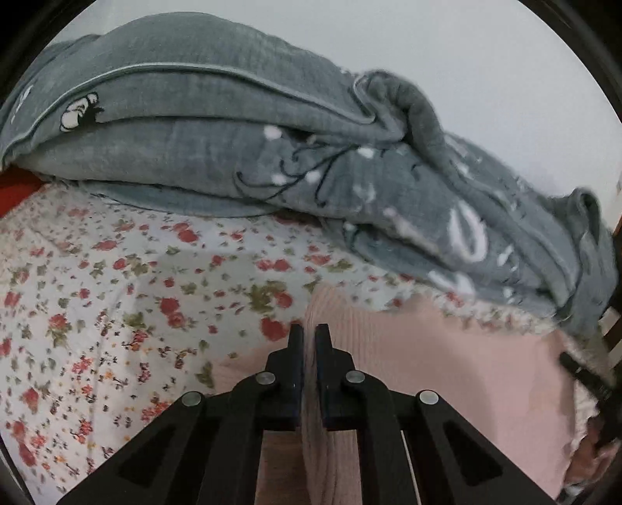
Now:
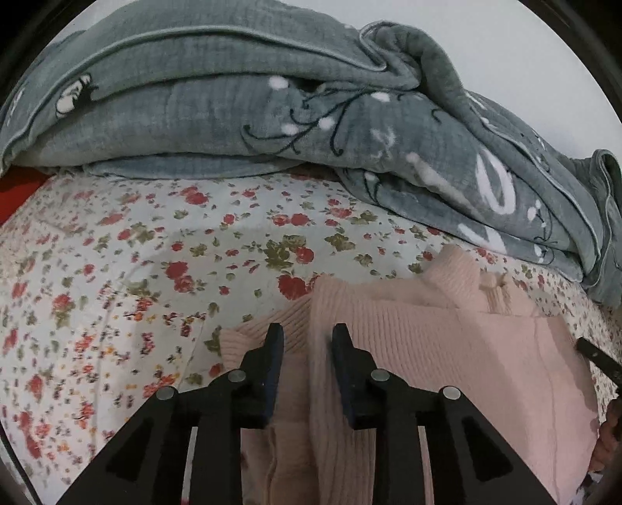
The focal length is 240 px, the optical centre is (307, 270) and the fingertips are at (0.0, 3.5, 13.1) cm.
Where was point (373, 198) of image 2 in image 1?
[350, 247]
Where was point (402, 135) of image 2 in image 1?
[381, 192]
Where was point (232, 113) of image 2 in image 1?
[227, 158]
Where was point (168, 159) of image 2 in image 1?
[162, 191]
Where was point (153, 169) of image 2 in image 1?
[147, 199]
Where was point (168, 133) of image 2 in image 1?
[166, 169]
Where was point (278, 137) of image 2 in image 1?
[268, 186]
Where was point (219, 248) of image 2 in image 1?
[208, 288]
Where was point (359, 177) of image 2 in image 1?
[338, 226]
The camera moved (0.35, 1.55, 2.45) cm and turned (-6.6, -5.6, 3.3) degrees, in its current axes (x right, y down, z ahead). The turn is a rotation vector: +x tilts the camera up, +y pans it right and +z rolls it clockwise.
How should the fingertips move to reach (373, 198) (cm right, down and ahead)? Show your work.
In image 1: (350, 247)
Lens distortion: too large to triangulate
Estimated depth ≈ 25.5 cm
Right of the camera ≈ 7.5 cm
Down from the camera ≈ -8.1 cm
From the fingertips = (right, down, depth) − fingertips = (7.5, -8.1, 25.5) − (0.0, 3.5, 13.1) = (7.5, -11.6, 12.4) cm
Between the fingers? no
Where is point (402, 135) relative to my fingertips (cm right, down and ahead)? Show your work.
In image 1: (381, 192)
Lens distortion: too large to triangulate
Estimated depth ≈ 18.7 cm
Right of the camera ≈ 9.0 cm
Down from the camera ≈ -12.7 cm
From the fingertips = (right, down, depth) − fingertips = (9.0, -12.7, 18.7) − (0.0, 3.5, 13.1) = (9.0, -16.2, 5.6) cm
Between the fingers? no
